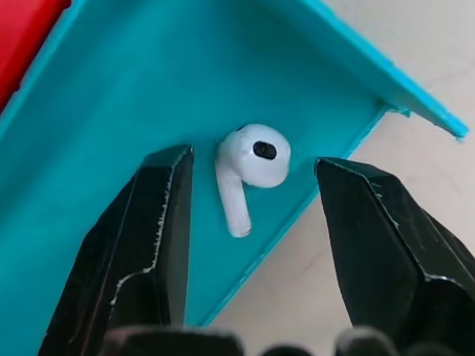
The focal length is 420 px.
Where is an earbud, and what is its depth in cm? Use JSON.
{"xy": [255, 155], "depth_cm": 10.3}
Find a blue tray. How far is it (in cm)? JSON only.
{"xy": [187, 40], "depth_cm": 10.7}
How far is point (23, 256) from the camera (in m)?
0.121
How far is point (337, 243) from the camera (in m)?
0.091
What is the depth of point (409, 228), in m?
0.069
